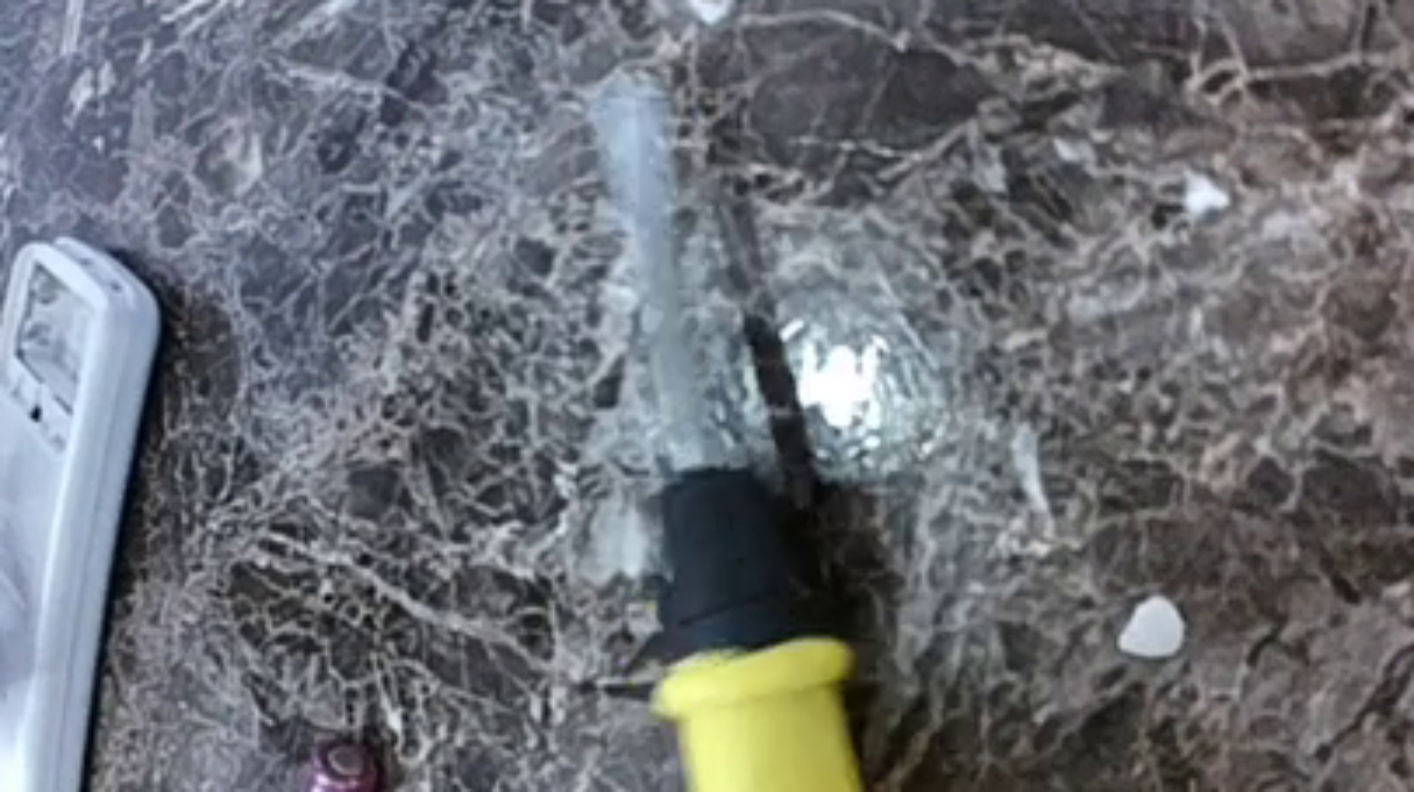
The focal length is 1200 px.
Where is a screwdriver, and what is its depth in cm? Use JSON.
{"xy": [752, 689], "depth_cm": 11.5}
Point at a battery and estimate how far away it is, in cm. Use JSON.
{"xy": [340, 783], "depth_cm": 15.8}
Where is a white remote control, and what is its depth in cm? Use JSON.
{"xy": [78, 340], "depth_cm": 20.5}
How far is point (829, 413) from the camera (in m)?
0.128
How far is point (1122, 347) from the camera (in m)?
0.111
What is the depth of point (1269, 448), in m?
0.102
